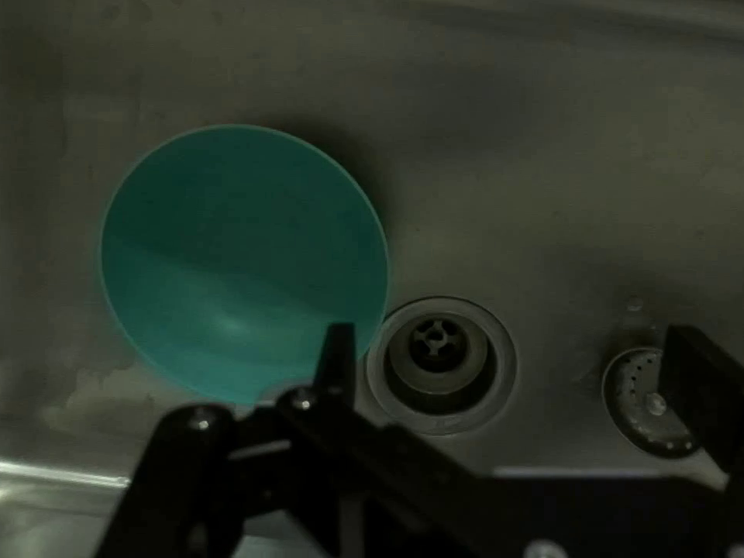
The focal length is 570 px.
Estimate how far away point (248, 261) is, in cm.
39.1
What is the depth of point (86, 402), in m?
0.44
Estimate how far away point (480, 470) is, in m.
0.45
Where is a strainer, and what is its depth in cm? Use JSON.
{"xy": [644, 390], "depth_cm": 41.6}
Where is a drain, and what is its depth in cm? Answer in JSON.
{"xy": [441, 365], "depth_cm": 44.6}
